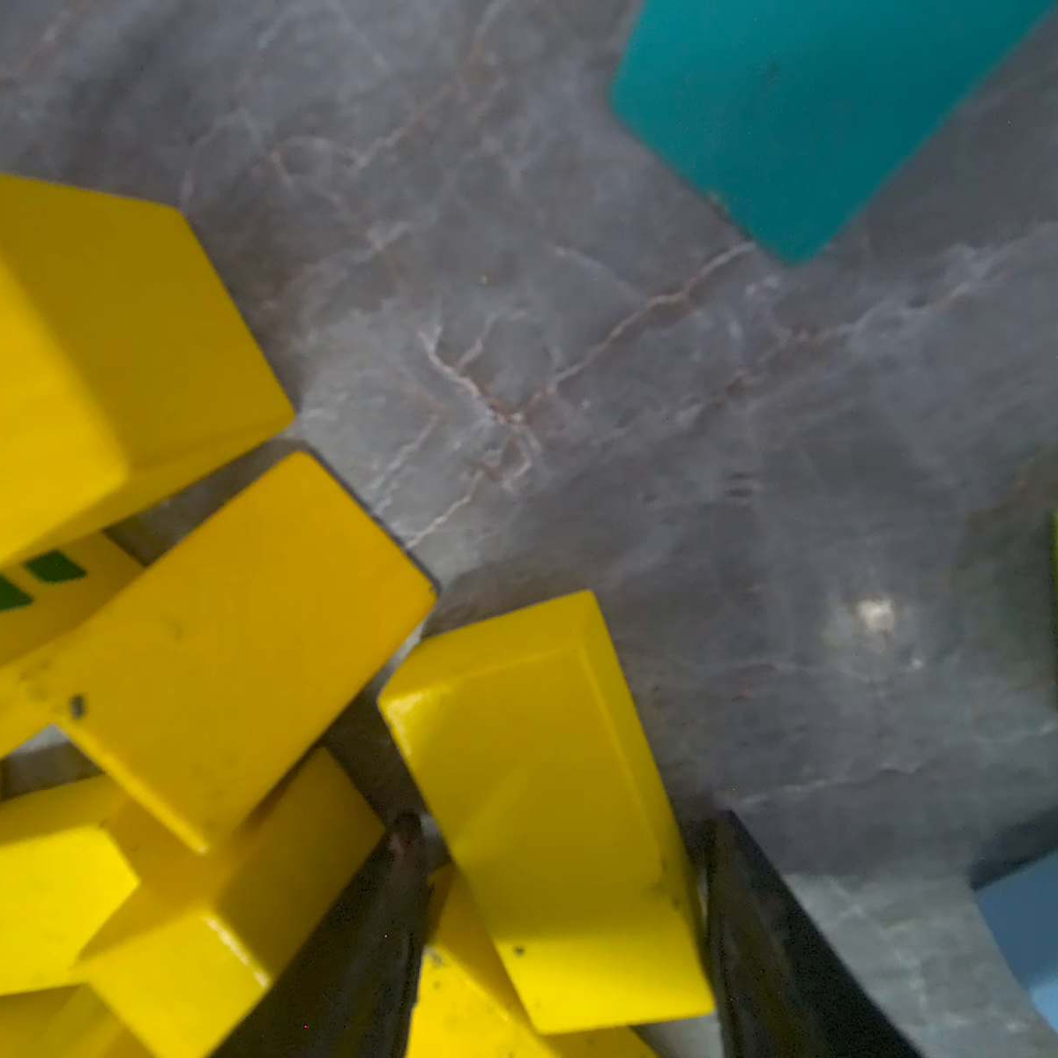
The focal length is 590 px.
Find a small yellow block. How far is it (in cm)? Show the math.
Pixel: (205, 677)
Endpoints: (156, 562), (323, 729)
Size in the image = sqrt((323 - 156)**2 + (729 - 562)**2) = 236 px
Actual size ~ 2.9 cm
Distance = focal length * actual size / size in the image = 590 * 2.9 / 236 = 7.2 cm
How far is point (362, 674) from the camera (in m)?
0.083
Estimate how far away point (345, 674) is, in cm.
8.2
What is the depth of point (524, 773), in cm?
7.9
